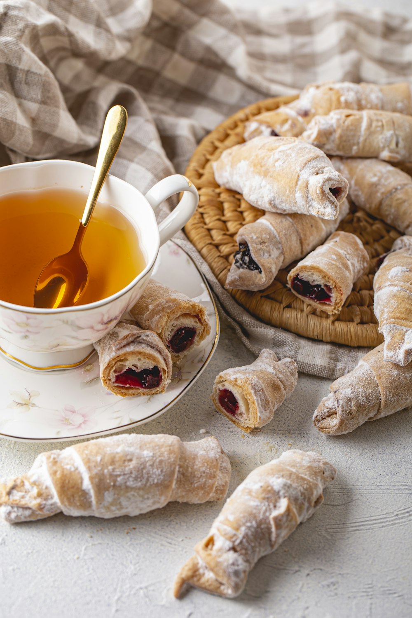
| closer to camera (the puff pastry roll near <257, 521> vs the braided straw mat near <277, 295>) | the puff pastry roll |
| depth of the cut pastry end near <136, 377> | 49.1 cm |
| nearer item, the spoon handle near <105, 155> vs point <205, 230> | the spoon handle near <105, 155> |
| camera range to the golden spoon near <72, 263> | 50.2 cm |
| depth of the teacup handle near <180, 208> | 51.8 cm |
